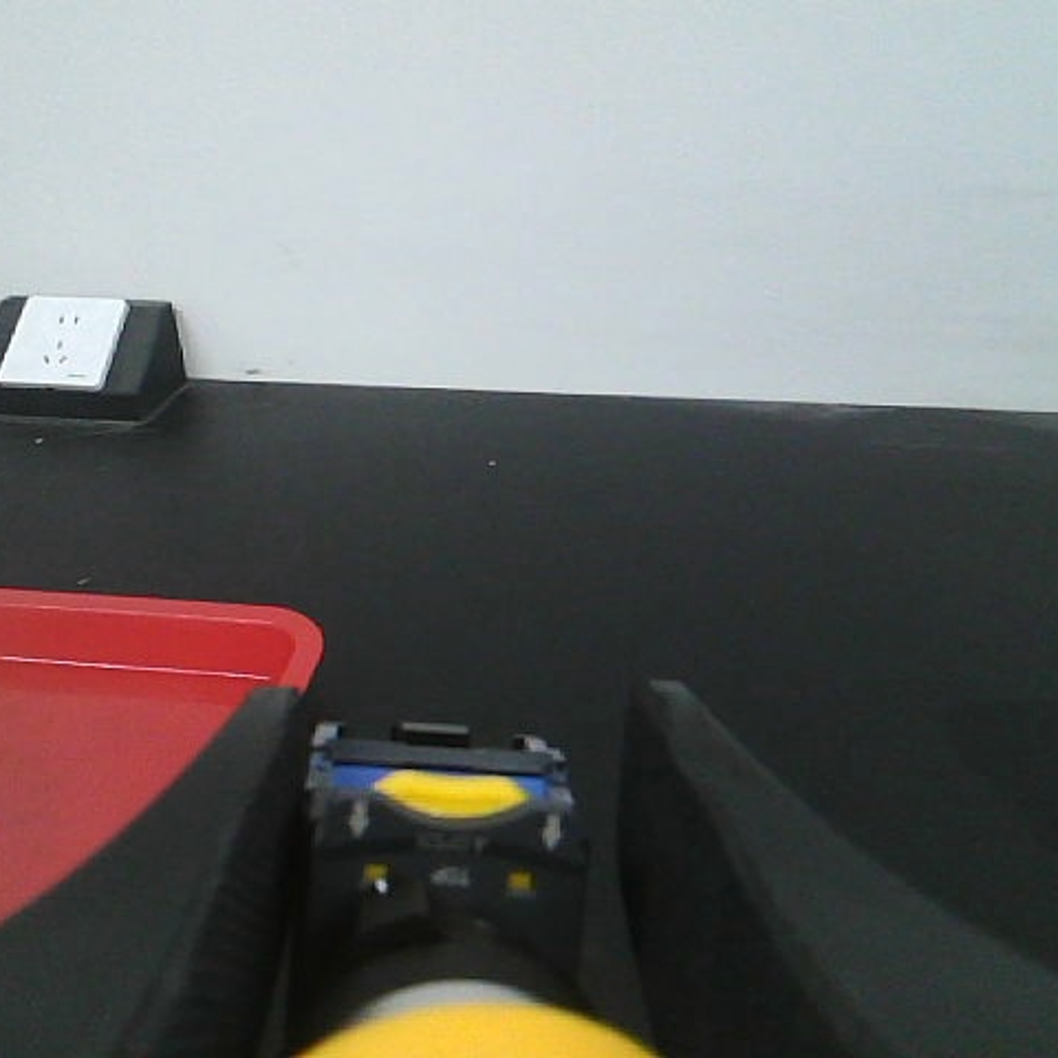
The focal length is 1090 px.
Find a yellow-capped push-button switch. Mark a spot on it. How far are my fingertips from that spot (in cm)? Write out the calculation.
Where the fingertips would meet: pixel (467, 765), depth ≈ 12.0 cm
Yellow-capped push-button switch: pixel (437, 794), depth ≈ 9.6 cm
Ahead = object depth - fingertip depth = 9.6 - 12.0 = -2.4 cm
Right of the fingertips ≈ -0.3 cm
Down from the fingertips ≈ -0.4 cm
Distance = √(ahead² + right² + down²) = √((-2.4)² + (-0.3)² + (-0.4)²) = 2.5 cm
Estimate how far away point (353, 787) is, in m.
0.096
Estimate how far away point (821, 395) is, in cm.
83.9
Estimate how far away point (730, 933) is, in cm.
8.1
